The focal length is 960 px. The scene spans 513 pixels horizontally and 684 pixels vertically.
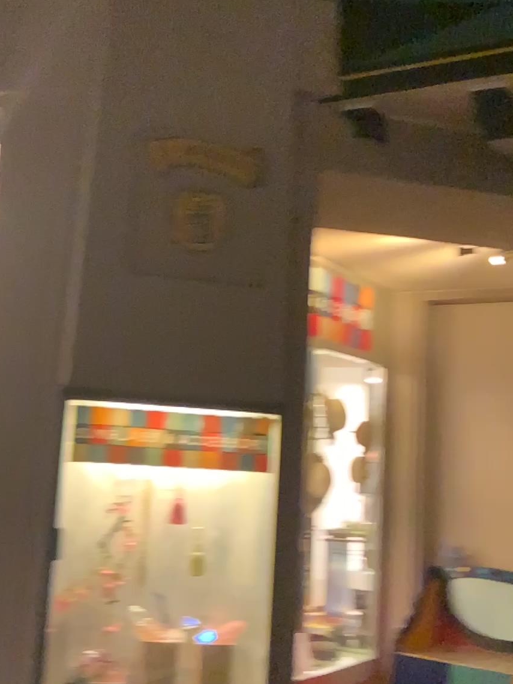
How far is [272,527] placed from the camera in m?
3.18

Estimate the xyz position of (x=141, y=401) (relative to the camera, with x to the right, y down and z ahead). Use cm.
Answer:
(-37, 19, 307)

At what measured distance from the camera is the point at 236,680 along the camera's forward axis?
10.2 feet

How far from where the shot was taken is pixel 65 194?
3190 mm

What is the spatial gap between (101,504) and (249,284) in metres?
0.88

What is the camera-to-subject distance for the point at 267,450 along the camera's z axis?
3.17 metres

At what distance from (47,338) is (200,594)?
0.99 m

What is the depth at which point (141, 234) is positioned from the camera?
3.17 m

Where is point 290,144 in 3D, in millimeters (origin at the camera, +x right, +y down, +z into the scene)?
(121, -710, 3424)

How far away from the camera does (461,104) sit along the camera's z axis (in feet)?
11.1

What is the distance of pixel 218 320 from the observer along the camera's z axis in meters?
3.19

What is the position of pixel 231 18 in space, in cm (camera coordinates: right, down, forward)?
(-9, -115, 337)

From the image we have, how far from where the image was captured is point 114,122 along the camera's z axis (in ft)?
10.5

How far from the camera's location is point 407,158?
359cm
